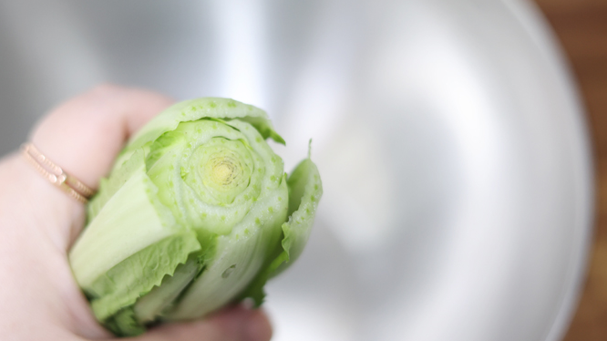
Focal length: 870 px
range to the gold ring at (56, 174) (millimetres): 202
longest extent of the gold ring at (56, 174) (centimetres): 2
